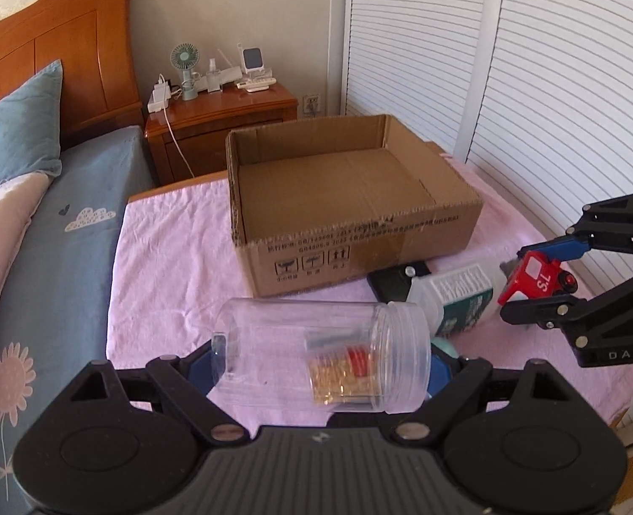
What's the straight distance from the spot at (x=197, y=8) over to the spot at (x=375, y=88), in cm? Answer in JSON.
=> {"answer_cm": 76.1}
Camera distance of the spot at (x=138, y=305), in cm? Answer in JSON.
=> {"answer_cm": 29.7}
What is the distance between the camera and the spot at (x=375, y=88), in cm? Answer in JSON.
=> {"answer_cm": 105.6}
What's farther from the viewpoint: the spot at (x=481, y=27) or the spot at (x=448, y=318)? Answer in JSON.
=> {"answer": "spot at (x=481, y=27)"}
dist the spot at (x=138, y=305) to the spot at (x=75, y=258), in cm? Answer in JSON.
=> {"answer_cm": 30.8}
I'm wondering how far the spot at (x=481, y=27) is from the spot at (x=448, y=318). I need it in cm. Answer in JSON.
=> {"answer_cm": 67.5}
